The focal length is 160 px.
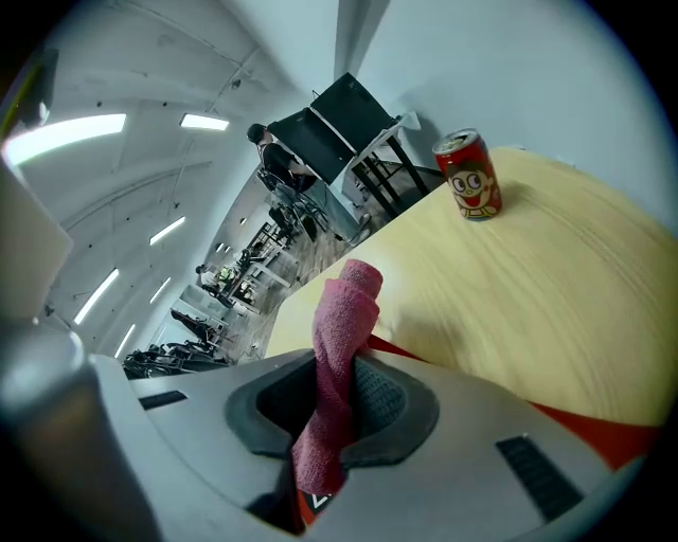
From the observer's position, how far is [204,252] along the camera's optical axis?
4.32m

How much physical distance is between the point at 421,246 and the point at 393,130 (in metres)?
1.14

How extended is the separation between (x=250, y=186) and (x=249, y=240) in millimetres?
1722

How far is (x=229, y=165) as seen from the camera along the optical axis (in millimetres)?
3453

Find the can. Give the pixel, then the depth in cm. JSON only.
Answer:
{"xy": [468, 175], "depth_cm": 11.0}

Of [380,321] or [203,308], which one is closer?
[380,321]

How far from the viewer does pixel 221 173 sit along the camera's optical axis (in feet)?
11.46

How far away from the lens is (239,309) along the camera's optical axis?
4220mm

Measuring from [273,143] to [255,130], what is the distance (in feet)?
0.87

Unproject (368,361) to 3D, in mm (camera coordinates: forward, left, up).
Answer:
(79, -17, -53)

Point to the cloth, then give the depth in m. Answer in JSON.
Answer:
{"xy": [345, 318], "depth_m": 0.093}

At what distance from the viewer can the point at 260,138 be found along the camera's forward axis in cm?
112.6

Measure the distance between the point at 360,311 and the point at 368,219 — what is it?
2.00 m

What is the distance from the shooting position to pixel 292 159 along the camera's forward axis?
116.0 cm

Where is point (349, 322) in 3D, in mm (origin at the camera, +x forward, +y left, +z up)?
(92, -7, -35)

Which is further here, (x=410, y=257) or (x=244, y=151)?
(x=244, y=151)

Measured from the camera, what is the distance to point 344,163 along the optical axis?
3.033ft

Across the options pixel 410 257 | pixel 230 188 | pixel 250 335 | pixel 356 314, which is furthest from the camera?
pixel 230 188

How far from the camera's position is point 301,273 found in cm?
264.0
